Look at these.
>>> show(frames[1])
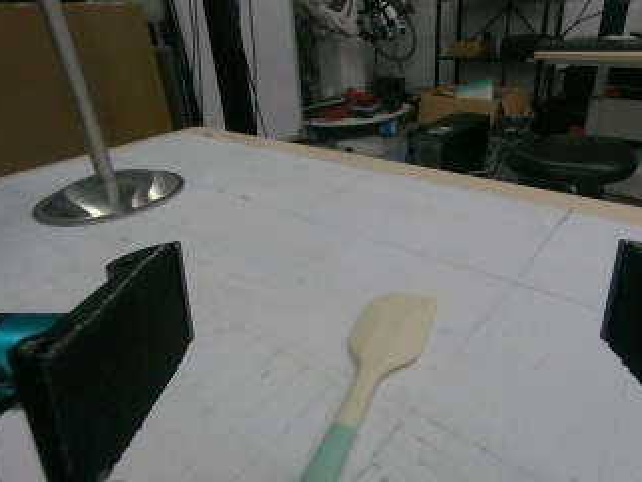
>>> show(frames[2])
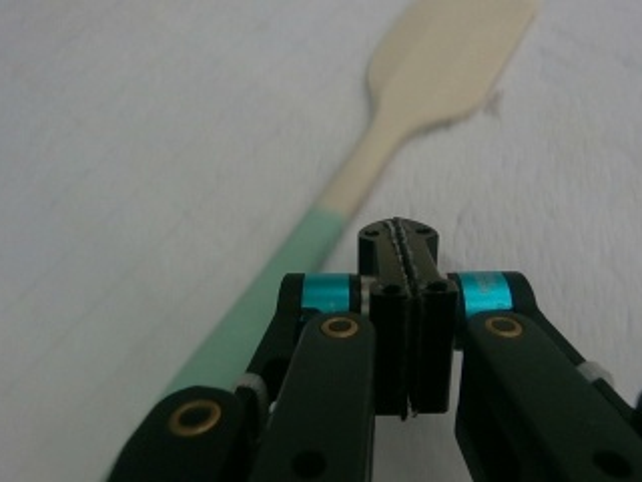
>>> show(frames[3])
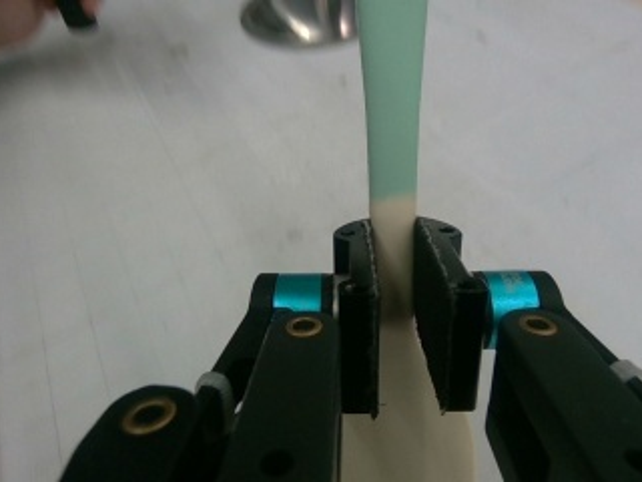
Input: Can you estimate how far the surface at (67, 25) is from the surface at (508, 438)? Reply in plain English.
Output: Roughly 0.404m in a straight line.
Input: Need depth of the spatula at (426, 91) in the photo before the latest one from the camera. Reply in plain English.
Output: That's 0.142m.
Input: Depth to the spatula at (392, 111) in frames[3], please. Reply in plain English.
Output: It's about 0.093m away.
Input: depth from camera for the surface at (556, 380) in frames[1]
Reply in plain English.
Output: I'd say 0.202m.
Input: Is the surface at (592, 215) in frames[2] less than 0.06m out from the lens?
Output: No.
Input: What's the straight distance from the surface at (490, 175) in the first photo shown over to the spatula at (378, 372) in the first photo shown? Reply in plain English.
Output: About 1.587m.
